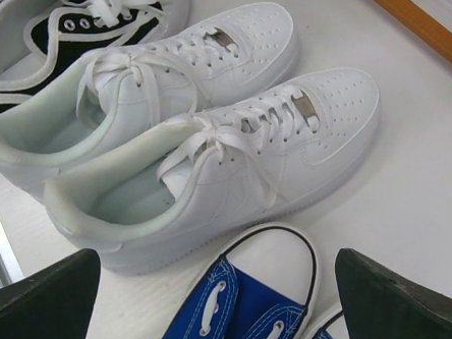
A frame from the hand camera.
Holding the gripper still, which way must the black-and-white shoe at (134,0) be shifted, left or right as the camera sees it, to end up at the gripper?
Right
With x increasing rightward, is the step dx from the image centre to the black-and-white shoe positive?
No
